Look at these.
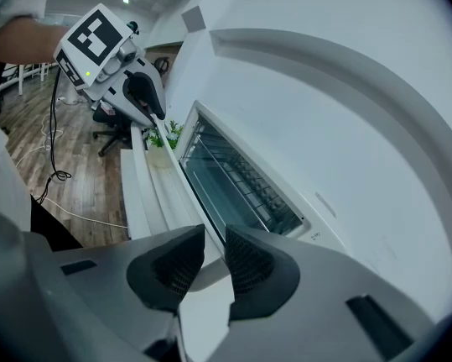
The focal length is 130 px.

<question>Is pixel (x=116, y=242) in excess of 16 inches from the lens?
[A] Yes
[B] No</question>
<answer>[A]</answer>
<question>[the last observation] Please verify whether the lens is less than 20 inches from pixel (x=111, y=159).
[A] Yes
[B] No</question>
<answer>[B]</answer>
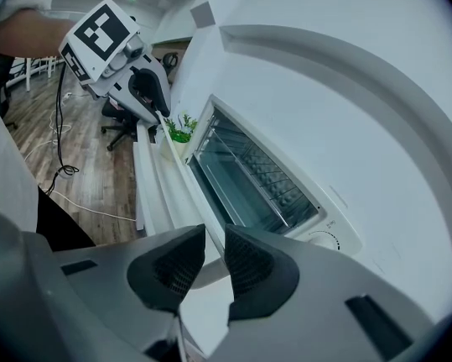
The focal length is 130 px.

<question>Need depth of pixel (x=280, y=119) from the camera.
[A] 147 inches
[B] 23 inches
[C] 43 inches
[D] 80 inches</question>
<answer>[B]</answer>
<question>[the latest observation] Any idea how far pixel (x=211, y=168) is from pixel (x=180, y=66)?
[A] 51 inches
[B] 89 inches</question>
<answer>[A]</answer>
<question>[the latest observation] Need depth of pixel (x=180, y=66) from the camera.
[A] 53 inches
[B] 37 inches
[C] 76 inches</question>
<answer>[B]</answer>
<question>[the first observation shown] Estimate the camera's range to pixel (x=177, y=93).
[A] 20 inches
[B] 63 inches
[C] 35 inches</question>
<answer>[C]</answer>
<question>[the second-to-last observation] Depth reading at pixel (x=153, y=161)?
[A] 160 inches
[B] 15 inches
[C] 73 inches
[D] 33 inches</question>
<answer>[B]</answer>
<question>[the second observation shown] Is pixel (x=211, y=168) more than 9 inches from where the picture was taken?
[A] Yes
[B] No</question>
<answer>[A]</answer>
